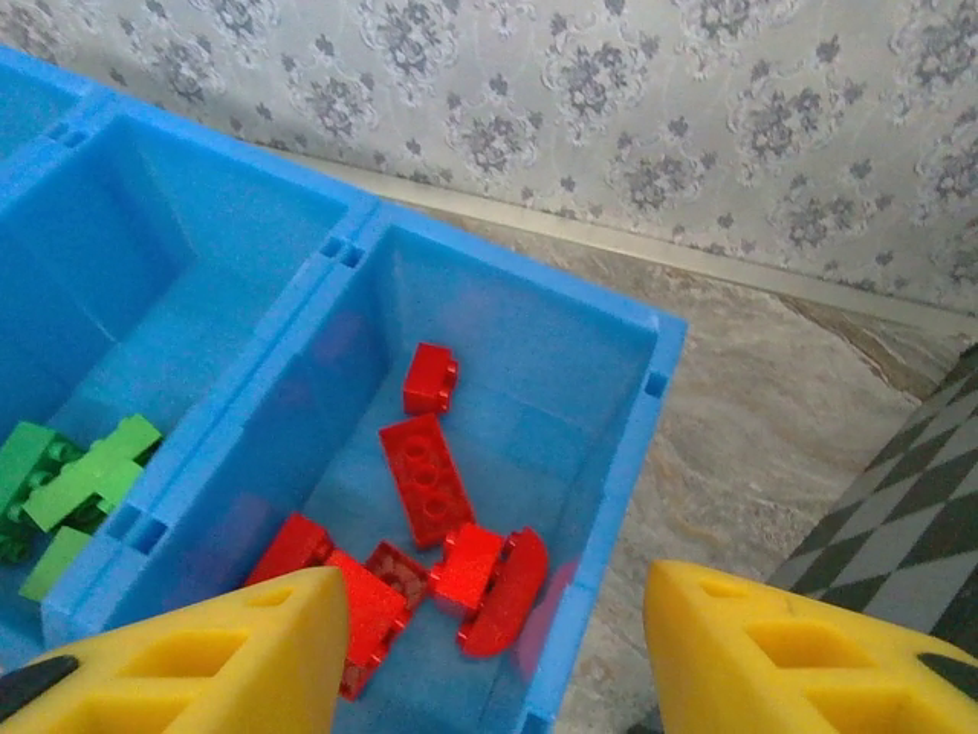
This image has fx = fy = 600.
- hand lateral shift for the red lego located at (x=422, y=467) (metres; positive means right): -0.036
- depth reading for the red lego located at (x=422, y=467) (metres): 0.309
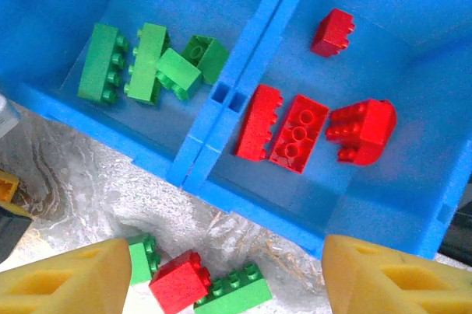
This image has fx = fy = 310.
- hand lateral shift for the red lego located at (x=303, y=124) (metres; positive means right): 0.069
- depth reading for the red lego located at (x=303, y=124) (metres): 0.267
